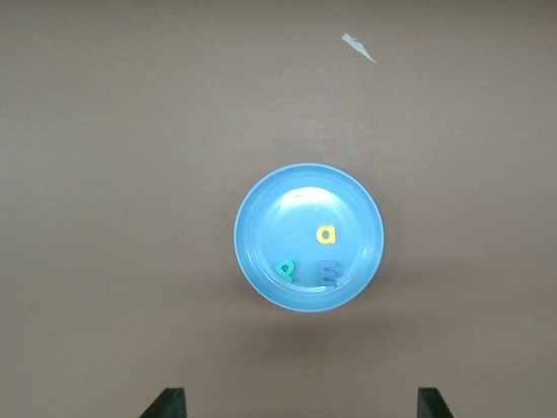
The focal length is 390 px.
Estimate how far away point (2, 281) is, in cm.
54.7
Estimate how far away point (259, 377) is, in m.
0.568
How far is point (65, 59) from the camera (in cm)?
51.4
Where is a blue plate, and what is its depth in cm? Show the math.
Pixel: (307, 225)
Endpoints: (234, 237), (383, 237)
Size in pixels = 383 - 234 = 149 px
Physical size: about 19.7 cm
Depth = focal length * physical size / size in pixels = 390 * 19.7 / 149 = 51.6 cm
